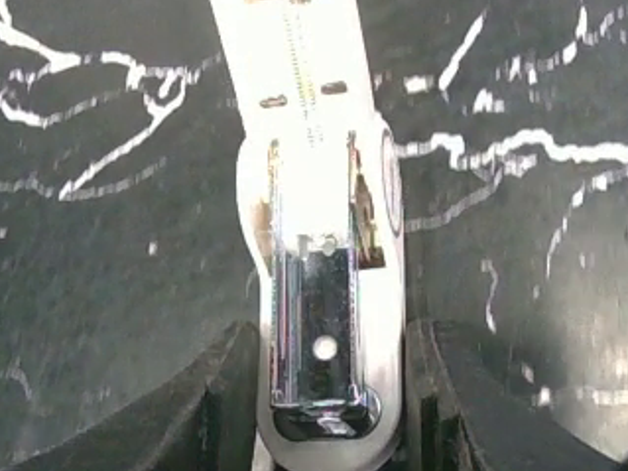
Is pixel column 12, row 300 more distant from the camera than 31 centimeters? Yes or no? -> No.
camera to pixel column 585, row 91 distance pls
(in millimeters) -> 156 millimeters.
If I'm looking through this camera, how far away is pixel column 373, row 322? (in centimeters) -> 14.6 centimeters.
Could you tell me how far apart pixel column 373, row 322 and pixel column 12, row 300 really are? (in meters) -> 0.086 meters.
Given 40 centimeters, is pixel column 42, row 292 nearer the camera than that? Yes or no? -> Yes.
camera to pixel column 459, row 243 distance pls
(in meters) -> 0.156 meters.
